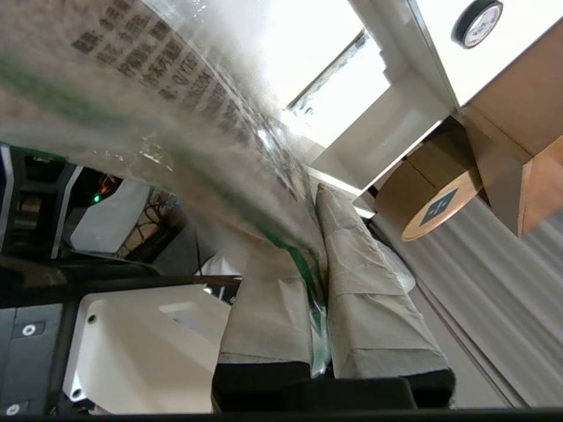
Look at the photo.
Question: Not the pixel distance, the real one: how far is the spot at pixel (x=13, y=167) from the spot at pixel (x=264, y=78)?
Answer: Around 53.4cm.

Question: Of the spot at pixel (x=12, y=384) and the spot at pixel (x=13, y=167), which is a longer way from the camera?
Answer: The spot at pixel (x=13, y=167).

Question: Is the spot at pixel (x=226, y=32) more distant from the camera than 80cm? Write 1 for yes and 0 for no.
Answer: 0

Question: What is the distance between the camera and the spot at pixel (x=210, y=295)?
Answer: Around 55.7cm.

